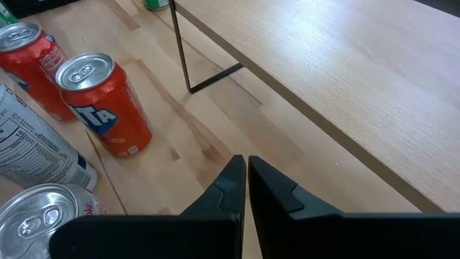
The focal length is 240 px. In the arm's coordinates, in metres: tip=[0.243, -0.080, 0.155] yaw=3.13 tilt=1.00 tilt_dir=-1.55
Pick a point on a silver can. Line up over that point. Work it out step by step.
Silver can: at (50, 203)
Spot straight below the gripper: (248, 242)
Offset right in the picture: about -0.129 m
Offset up in the picture: about 0.000 m
Picture right, in the arm's axes = (cos(yaw), sin(yaw)) = (cos(3.13), sin(3.13)) = (-1.000, 0.012)
Picture up, in the arm's axes = (-sin(yaw), cos(yaw)) = (-0.012, -1.000)
Move = offset right * picture right + offset up * picture up = -0.129 * (-1.000, 0.012) + 0.000 * (-0.012, -1.000) = (0.129, -0.002) m
Goal = tip + move = (0.243, -0.080) + (0.129, -0.002) = (0.372, -0.082) m
Distance to move = sqrt(0.129^2 + (-0.002)^2) = 0.129 m
Lined up before moving (within 0.02 m)? 0.129 >= 0.02, so no
